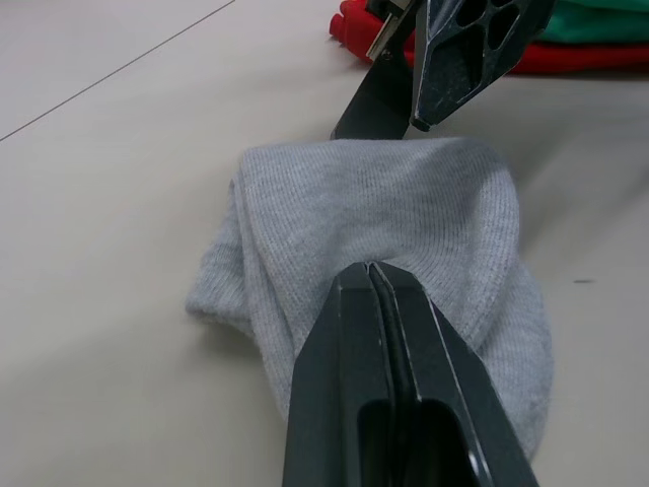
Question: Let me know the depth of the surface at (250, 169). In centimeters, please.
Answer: roughly 11.3 cm

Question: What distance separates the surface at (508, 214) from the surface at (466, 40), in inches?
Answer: roughly 1.8 in

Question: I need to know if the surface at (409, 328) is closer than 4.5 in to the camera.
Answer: yep

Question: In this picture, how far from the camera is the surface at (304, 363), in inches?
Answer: roughly 2.6 in

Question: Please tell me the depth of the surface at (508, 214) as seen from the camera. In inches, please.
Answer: roughly 4.1 in

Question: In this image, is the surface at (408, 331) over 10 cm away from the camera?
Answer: nope

